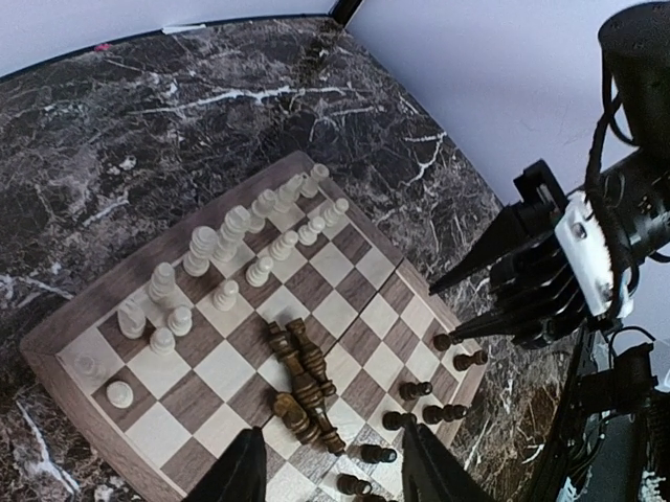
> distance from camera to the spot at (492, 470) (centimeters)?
I'd say 30.9 cm.
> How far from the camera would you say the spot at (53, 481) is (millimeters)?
Looks like 152 mm.
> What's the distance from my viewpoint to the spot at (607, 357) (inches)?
Roughly 20.4 in from the viewpoint.
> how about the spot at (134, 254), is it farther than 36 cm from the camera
No.
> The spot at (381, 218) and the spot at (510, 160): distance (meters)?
Approximately 0.330 m.
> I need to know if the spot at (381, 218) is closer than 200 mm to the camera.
No.
